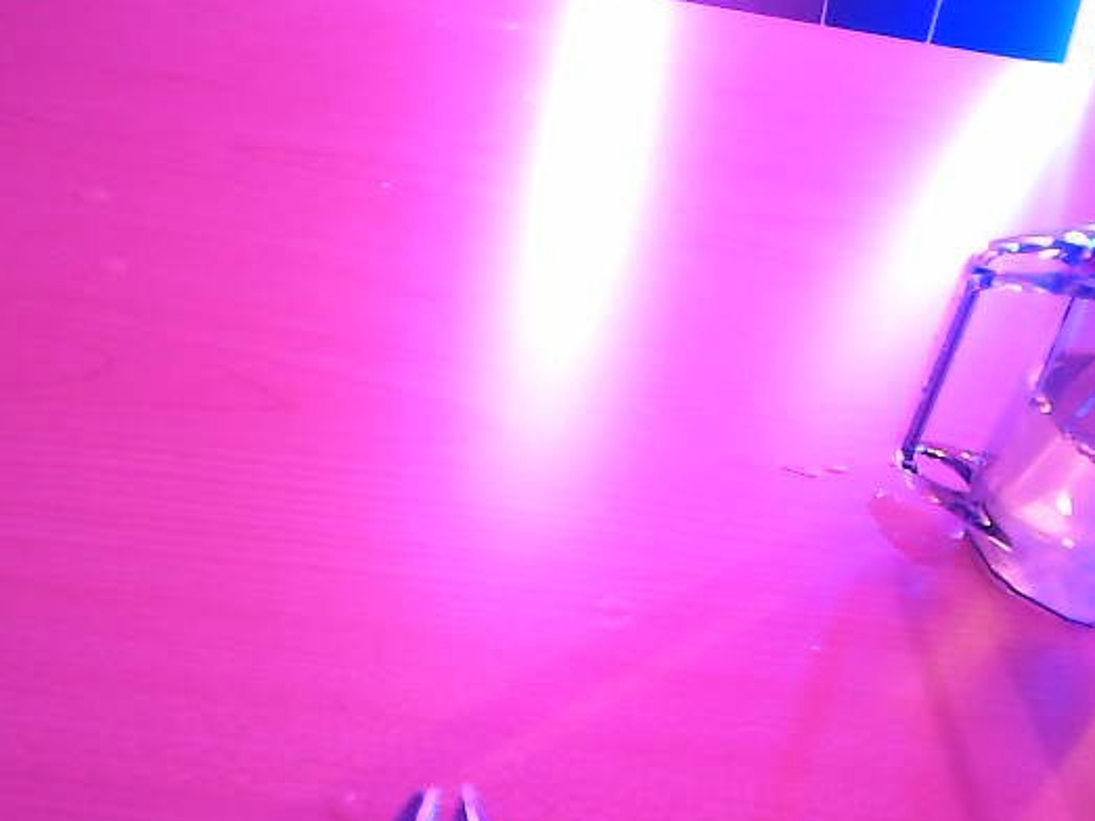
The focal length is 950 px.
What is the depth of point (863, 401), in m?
0.375
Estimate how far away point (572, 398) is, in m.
0.349
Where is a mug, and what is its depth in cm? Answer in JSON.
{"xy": [1070, 501], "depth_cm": 27.0}
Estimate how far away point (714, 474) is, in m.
0.327
